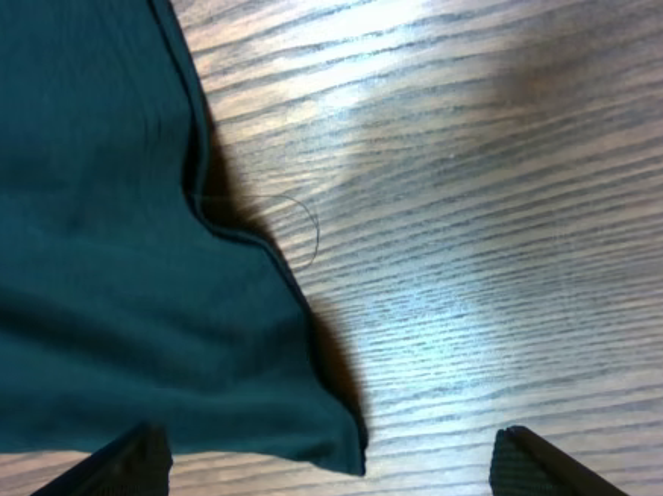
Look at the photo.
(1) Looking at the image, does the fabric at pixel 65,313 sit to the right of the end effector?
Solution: No.
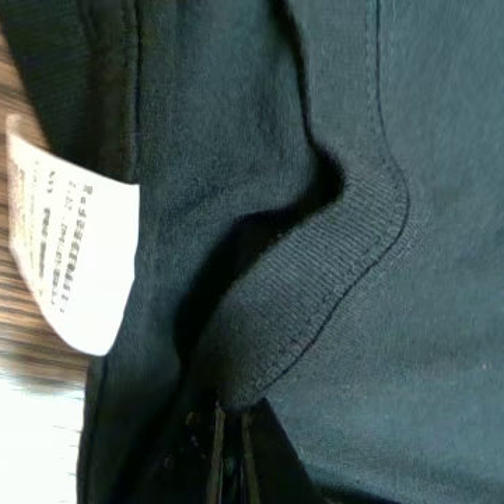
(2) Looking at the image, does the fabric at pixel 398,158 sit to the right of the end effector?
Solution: Yes.
